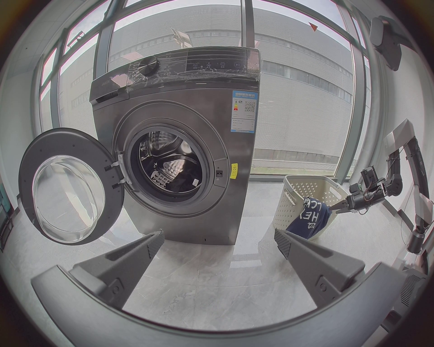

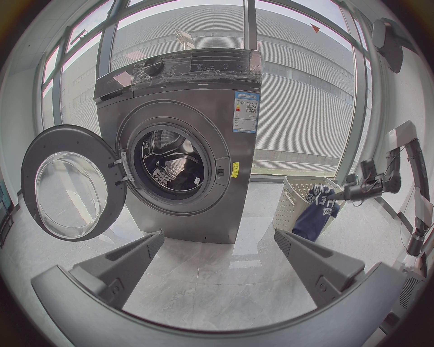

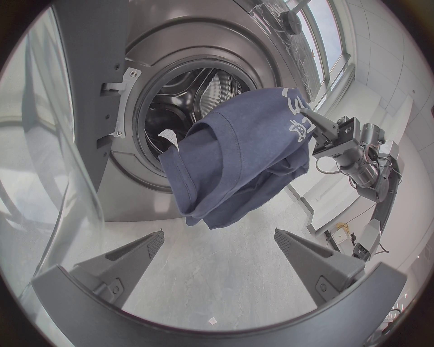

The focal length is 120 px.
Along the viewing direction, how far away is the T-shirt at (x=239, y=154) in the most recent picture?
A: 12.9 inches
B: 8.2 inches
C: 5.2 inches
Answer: C
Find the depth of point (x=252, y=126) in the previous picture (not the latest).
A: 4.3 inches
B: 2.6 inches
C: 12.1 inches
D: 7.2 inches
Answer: C
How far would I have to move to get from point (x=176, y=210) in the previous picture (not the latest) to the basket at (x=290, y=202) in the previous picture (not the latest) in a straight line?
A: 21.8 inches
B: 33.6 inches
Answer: A
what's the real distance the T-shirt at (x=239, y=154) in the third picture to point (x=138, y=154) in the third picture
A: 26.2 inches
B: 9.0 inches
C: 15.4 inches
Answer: B
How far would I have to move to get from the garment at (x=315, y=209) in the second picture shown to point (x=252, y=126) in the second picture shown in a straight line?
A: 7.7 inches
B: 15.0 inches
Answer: B
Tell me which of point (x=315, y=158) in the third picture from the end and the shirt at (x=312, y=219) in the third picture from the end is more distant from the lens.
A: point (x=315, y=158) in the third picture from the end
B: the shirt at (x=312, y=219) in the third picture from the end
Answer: A
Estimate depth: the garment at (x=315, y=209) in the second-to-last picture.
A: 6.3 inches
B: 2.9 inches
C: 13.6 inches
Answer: C
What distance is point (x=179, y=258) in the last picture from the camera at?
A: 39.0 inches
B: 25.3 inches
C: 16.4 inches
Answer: C
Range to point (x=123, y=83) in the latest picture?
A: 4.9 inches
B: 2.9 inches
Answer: A
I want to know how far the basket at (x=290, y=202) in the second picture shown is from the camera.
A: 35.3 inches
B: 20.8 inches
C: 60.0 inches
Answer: B
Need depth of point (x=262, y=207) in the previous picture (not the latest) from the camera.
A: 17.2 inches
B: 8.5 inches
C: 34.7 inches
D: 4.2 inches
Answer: C
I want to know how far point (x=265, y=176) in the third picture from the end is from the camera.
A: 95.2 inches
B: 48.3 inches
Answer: B
